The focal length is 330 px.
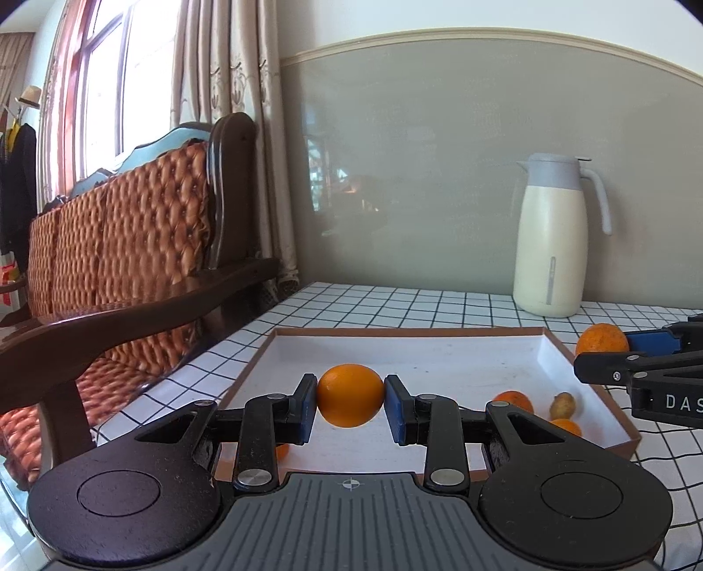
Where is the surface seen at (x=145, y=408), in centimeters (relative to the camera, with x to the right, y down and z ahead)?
(-22.9, 11.7, 30.0)

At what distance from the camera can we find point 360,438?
26.8cm

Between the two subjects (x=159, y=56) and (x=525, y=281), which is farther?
(x=159, y=56)

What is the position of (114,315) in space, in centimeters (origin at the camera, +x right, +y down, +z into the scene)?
(-30.1, 1.5, 33.8)

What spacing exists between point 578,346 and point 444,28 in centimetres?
68.7

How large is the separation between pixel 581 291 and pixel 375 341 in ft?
1.293

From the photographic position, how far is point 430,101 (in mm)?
567

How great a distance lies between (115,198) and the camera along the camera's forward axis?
730 millimetres

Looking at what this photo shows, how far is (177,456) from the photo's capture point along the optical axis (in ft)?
0.205

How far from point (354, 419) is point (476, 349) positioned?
0.891 feet

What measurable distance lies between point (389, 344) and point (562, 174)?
1.272 ft

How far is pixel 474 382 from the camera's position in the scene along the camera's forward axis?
336 mm

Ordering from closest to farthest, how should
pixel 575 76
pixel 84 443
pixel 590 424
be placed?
pixel 590 424
pixel 84 443
pixel 575 76

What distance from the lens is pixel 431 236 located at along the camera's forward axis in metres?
0.659

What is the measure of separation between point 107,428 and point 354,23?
2.921 ft

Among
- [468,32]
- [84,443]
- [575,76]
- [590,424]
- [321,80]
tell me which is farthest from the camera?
[321,80]

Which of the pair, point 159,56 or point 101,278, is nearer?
point 101,278

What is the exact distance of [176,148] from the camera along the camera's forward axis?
653mm

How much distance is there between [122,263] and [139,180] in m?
0.218

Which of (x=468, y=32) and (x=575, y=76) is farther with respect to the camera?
(x=468, y=32)

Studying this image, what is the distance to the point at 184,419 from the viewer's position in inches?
3.22

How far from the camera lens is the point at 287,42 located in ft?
2.042

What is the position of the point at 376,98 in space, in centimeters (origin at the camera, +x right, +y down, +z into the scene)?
(5.3, -43.7, 60.2)
